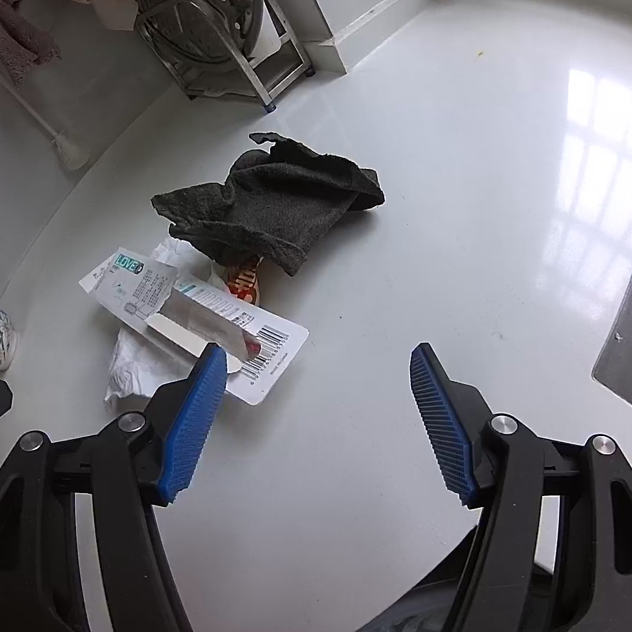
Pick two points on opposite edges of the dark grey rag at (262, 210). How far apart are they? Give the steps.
Real span ≈ 11.2 cm
Edge pixels: (200, 250), (344, 158)
Apparent span = √((344 - 200)² + (250 - 158)²) = 171 px
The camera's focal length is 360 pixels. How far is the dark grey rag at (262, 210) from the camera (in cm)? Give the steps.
Depth = focal length · real span / apparent span = 360 · 11.2 / 171 = 23.6 cm
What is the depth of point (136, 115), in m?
0.465
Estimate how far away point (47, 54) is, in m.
0.271
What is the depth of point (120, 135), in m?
0.460
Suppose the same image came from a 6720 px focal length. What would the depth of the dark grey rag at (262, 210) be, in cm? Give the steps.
Depth = focal length · real span / apparent span = 6720 · 11.2 / 171 = 440.1 cm
